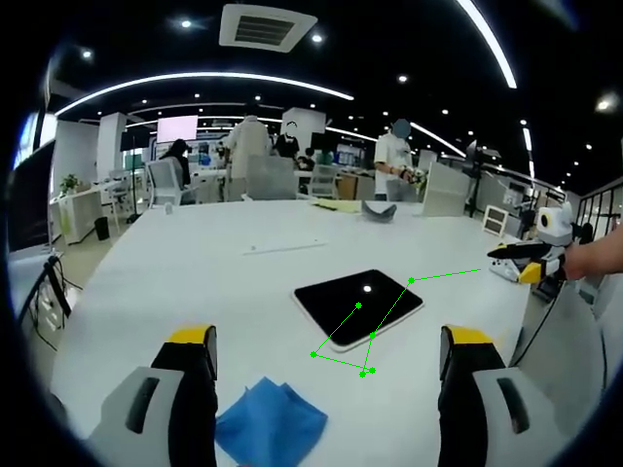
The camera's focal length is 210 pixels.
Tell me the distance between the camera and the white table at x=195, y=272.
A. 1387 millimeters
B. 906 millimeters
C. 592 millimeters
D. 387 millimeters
D
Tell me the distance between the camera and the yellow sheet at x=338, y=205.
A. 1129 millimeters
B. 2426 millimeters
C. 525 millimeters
A
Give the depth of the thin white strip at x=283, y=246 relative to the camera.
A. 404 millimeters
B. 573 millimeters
B
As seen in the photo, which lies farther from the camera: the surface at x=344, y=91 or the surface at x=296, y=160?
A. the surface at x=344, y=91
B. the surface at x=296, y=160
B
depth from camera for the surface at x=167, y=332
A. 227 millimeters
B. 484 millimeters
A
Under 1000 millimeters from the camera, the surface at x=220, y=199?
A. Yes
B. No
B
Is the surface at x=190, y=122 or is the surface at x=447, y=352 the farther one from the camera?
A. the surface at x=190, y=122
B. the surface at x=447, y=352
A
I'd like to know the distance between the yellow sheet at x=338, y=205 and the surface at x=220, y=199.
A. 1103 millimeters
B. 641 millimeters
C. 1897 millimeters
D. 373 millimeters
C
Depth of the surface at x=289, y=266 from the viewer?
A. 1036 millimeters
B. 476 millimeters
B
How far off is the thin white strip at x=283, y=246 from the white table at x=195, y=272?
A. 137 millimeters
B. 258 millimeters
B
